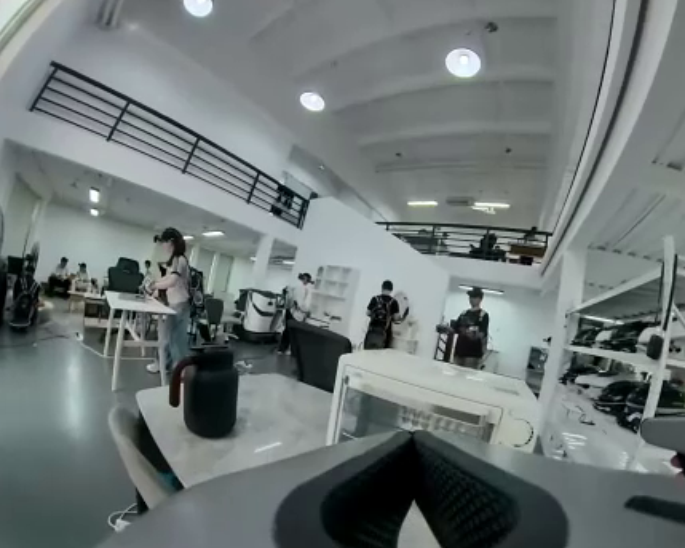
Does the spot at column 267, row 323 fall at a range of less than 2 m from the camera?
no

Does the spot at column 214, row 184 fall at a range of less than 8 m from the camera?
yes

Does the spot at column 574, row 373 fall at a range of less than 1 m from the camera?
no

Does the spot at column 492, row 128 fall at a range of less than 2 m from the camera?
no

